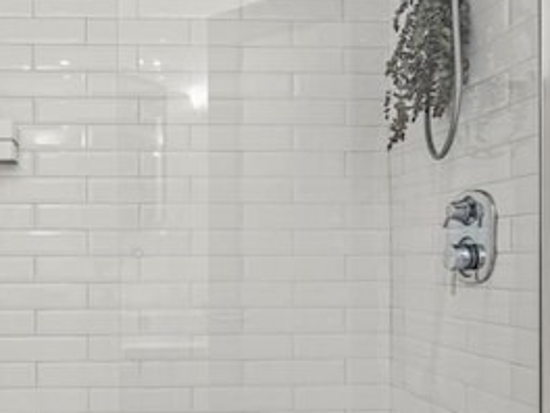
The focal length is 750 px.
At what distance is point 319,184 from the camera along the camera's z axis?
1593 mm

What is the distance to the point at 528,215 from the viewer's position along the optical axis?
5.09 ft

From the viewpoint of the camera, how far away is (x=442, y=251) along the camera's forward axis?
1.62 metres

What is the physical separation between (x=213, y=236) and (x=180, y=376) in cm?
31

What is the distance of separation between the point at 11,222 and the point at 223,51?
914mm

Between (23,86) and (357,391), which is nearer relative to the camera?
(357,391)

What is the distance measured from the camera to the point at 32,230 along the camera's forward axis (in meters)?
2.12

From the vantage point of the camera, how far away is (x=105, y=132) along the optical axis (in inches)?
86.4

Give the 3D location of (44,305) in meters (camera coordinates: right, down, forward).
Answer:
(-0.68, 0.29, 2.11)

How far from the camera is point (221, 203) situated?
158 centimetres

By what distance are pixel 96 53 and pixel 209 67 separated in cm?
75

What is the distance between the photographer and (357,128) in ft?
5.29

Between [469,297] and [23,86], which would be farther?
[23,86]

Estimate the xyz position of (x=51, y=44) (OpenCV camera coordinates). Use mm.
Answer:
(-666, -482, 2181)

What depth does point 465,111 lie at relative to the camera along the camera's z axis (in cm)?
163

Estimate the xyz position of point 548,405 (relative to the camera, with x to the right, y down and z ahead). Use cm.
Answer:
(50, 38, 150)

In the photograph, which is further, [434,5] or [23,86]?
[23,86]

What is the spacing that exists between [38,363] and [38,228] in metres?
0.40

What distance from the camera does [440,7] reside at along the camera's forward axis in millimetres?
1634

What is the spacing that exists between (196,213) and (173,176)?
3.7 inches
